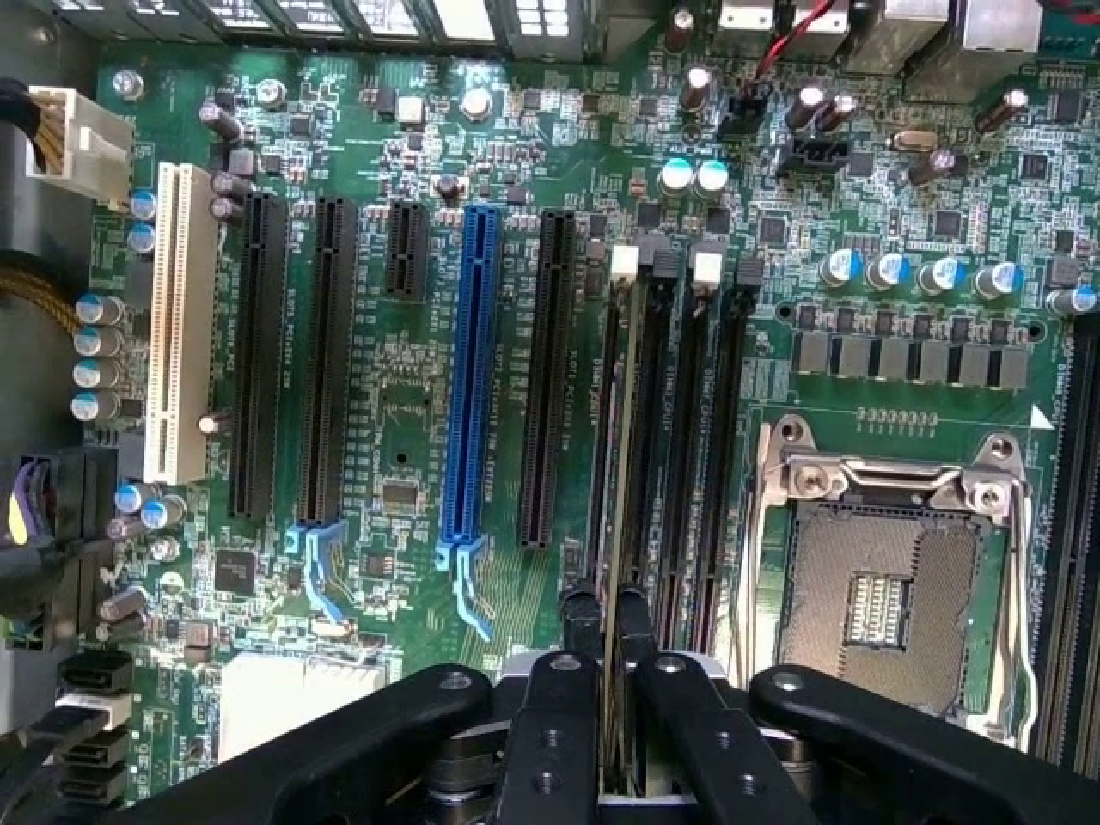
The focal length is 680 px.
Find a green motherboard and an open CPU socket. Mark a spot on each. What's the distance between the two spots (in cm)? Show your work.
Green motherboard: at (396, 518), depth ≈ 19.3 cm
Open CPU socket: at (884, 583), depth ≈ 18.3 cm
Difference across the image ≈ 13.6 cm
Depth difference = 19.3 − 18.3 = 1.0 cm
Total distance = √(difference across the image² + depth difference²) = √(13.6² + 1.0²) = 13.6 cm
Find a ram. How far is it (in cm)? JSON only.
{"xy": [616, 447], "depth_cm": 18.5}
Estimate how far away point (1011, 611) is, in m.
0.185
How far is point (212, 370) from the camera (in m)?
0.192
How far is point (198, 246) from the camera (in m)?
0.181
